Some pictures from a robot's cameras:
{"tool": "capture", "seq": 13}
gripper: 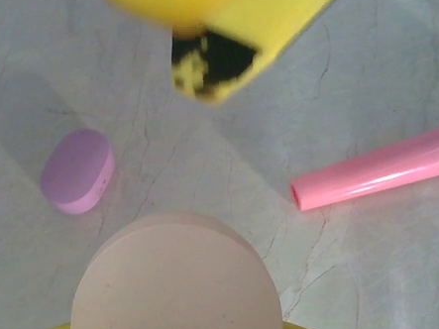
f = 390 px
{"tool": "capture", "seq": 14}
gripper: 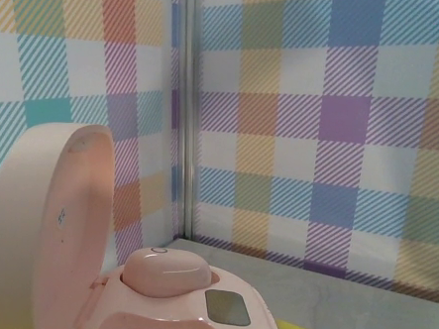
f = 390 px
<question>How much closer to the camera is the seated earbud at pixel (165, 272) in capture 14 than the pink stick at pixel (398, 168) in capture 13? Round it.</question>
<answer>15 centimetres</answer>
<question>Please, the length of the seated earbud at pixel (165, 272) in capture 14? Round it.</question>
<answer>2 centimetres</answer>
